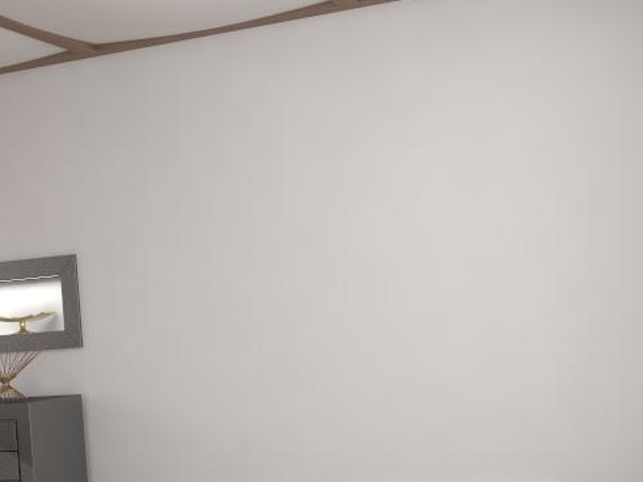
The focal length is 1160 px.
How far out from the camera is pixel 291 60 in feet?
19.4

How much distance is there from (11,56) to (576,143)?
111 inches

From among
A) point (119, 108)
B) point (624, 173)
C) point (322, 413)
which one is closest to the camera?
point (624, 173)

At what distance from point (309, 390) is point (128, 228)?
1.33 metres

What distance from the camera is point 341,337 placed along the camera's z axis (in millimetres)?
5764

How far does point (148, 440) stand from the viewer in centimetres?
611

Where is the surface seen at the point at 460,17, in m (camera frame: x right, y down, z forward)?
(0.65, -1.04, 5.63)

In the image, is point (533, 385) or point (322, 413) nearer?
point (533, 385)

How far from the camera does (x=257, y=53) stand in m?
5.98

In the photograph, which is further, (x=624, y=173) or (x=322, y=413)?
(x=322, y=413)

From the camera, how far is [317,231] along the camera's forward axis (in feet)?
19.1

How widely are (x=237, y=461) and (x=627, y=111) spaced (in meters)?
2.54

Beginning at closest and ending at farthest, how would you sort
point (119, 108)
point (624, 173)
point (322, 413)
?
point (624, 173) → point (322, 413) → point (119, 108)

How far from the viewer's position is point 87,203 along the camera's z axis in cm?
629

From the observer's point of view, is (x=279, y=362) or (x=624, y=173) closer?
(x=624, y=173)

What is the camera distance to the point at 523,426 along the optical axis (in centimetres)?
544

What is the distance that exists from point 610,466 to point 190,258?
2.34 meters

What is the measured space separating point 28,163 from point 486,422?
289 cm

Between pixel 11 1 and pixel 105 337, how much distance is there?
78.3 inches

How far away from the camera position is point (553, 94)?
5462 millimetres

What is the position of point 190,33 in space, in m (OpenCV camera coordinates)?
(-0.65, -1.01, 5.77)

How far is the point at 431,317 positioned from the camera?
561cm

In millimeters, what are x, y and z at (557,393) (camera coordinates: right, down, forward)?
(1086, 706, 5398)
